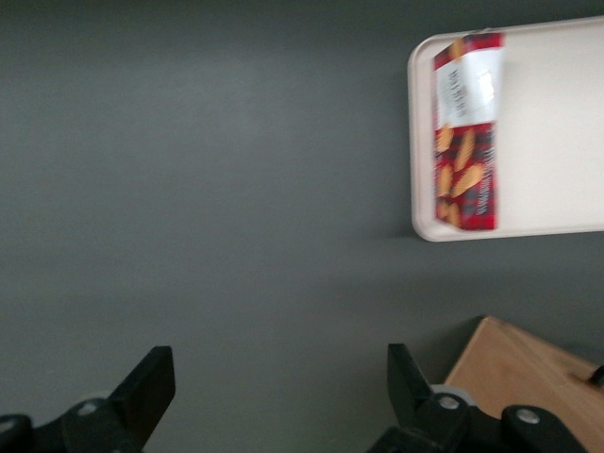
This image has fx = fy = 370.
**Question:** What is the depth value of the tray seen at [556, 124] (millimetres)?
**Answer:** 472

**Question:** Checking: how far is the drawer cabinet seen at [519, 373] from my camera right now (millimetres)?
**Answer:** 427

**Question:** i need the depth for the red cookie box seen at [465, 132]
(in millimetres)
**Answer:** 409

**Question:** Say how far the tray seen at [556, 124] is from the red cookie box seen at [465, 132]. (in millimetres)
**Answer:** 161

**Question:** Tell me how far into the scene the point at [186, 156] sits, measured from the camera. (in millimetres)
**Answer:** 517

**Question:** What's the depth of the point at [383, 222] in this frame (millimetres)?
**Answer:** 518

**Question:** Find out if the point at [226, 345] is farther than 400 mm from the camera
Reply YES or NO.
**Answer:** YES.

